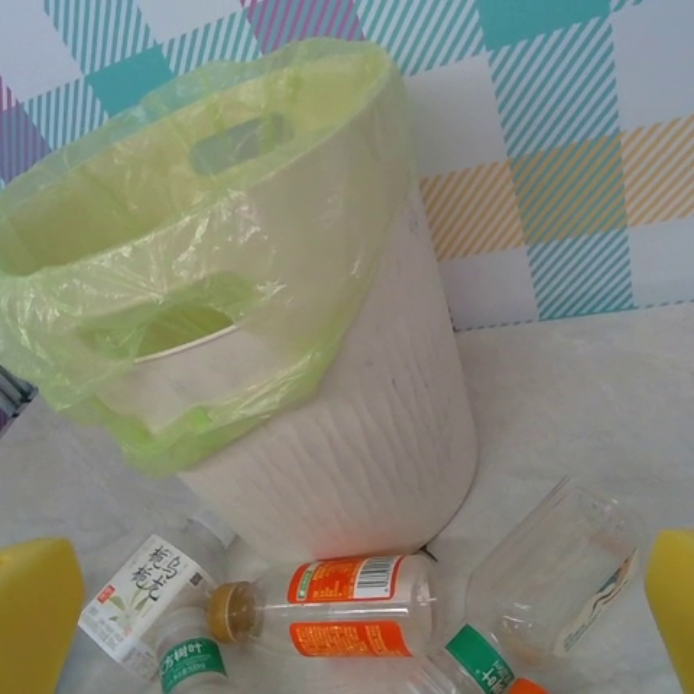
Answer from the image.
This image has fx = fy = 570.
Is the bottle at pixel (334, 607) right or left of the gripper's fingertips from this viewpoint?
Left

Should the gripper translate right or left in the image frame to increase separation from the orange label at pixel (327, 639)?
Right

